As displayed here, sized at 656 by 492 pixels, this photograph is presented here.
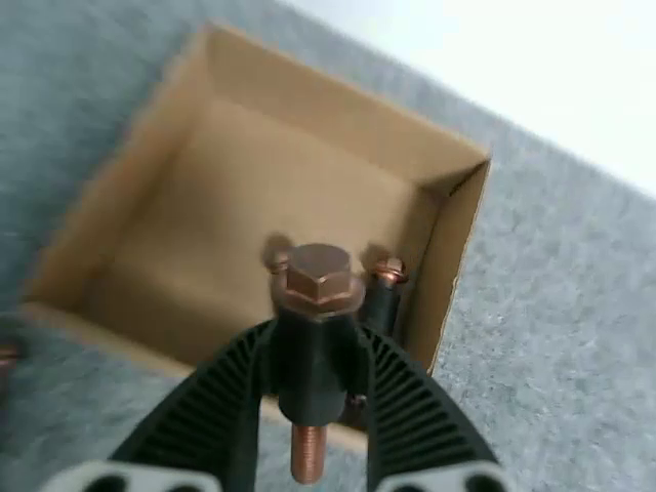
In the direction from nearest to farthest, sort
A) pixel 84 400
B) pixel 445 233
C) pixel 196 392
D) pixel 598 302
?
pixel 196 392, pixel 84 400, pixel 445 233, pixel 598 302

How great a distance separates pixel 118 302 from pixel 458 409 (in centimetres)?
18.2

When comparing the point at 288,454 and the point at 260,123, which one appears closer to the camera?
the point at 288,454

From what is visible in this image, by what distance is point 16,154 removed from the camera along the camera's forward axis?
0.234 meters

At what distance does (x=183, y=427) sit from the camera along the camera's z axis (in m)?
0.085

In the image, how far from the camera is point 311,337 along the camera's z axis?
11.0 cm

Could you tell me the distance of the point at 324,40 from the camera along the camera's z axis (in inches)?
11.79

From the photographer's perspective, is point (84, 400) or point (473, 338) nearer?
point (84, 400)

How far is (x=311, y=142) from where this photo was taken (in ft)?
0.880

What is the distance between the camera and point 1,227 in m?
0.221

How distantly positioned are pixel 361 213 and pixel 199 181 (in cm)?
9.0

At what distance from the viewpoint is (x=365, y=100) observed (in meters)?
0.232

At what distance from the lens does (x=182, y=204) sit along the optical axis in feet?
0.796

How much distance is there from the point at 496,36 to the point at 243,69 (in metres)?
0.142

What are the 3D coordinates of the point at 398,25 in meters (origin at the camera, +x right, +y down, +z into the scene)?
(0.035, -0.133, 0.279)

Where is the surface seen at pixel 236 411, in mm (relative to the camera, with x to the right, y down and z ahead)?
(-20, 33, 92)

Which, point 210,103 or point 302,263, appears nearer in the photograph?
point 302,263

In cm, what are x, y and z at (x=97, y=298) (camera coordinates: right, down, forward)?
(-11.4, 2.5, 21.9)

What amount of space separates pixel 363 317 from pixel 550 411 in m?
0.115

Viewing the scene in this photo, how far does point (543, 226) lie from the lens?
288 mm

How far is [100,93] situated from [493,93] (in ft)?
0.764

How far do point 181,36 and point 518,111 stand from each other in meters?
0.214

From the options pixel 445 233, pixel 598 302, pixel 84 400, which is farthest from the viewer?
pixel 598 302
